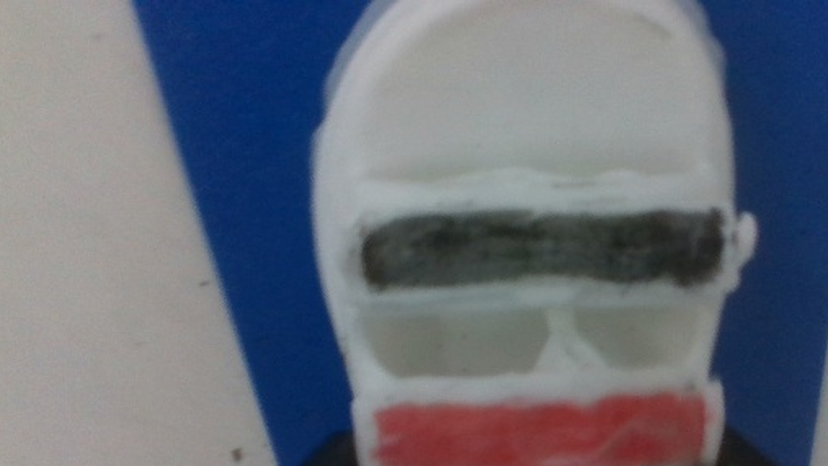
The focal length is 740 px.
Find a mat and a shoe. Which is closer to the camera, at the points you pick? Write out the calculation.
Mat: pixel (227, 195), depth ≈ 11.8 cm
Shoe: pixel (538, 311), depth ≈ 9.7 cm
Compare the depths: 9.7 < 11.8
Closer: shoe
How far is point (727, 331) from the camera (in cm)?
14.1
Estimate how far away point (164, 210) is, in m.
0.118
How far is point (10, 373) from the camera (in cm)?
12.7
